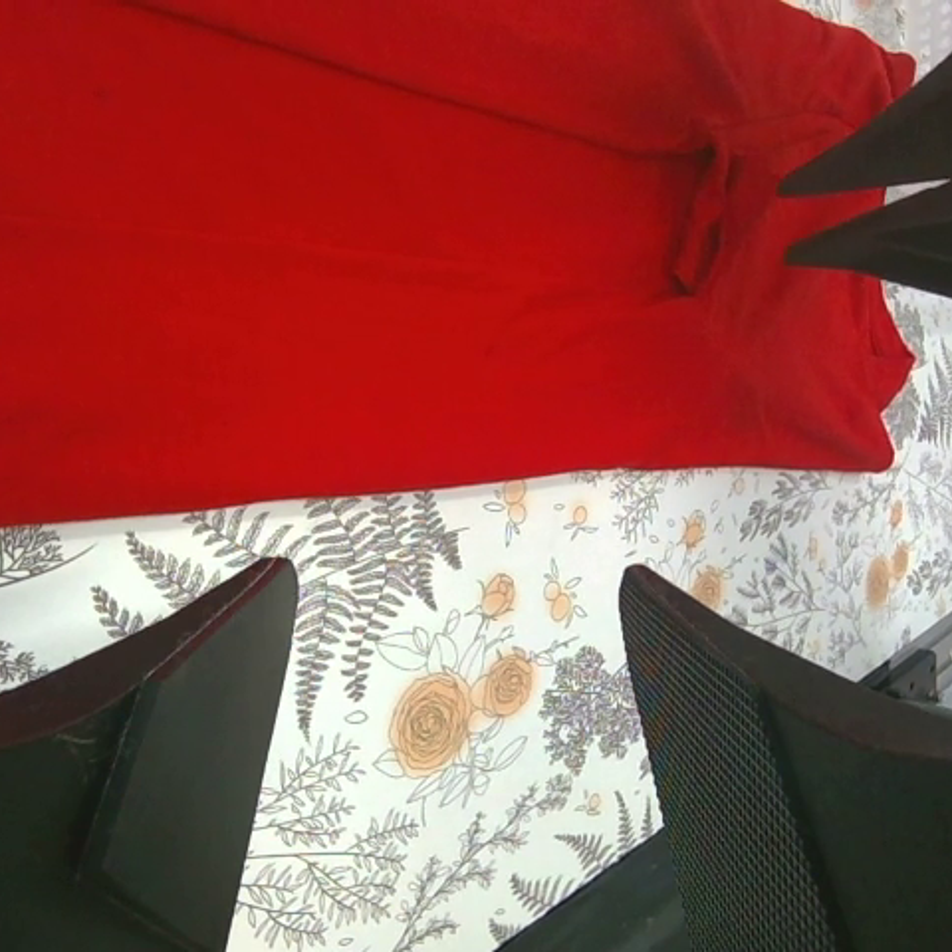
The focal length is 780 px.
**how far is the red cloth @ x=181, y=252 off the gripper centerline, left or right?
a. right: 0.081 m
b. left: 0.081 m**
b. left: 0.081 m

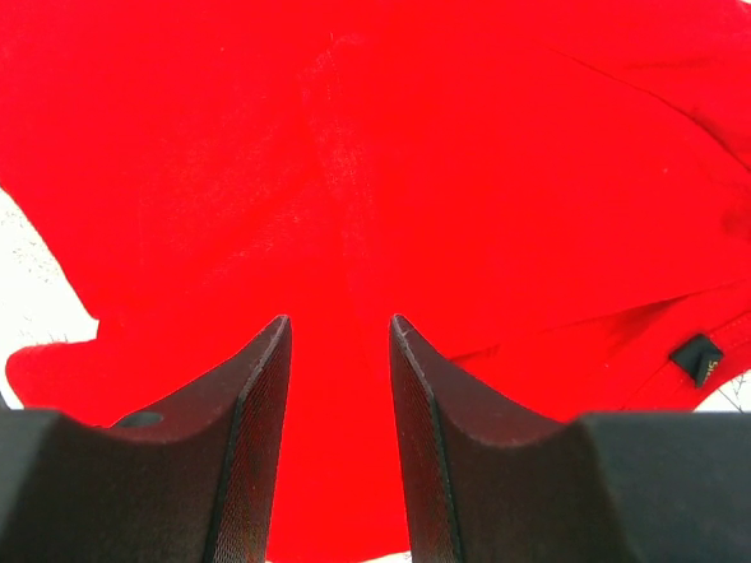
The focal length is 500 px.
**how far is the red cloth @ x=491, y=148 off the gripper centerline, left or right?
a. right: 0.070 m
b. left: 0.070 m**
a. right: 0.070 m

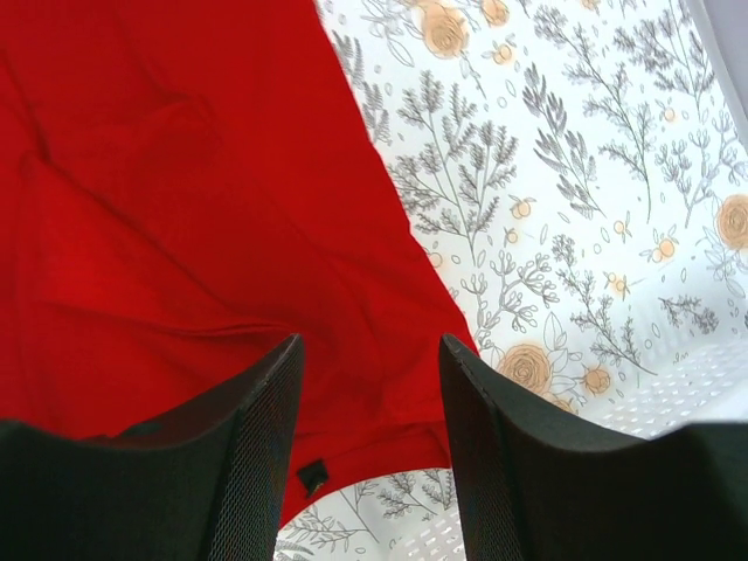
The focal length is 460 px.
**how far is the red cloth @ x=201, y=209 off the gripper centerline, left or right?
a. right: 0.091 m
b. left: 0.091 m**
b. left: 0.091 m

